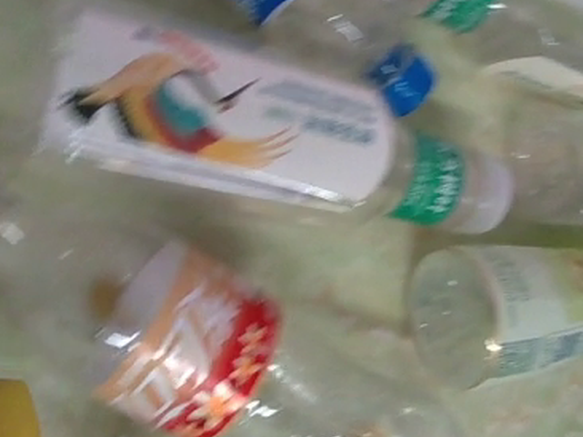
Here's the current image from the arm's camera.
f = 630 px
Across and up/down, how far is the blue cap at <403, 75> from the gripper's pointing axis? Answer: right: 2.4 cm, then down: 2.1 cm
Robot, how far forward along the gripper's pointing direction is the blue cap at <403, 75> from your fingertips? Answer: 19.2 cm
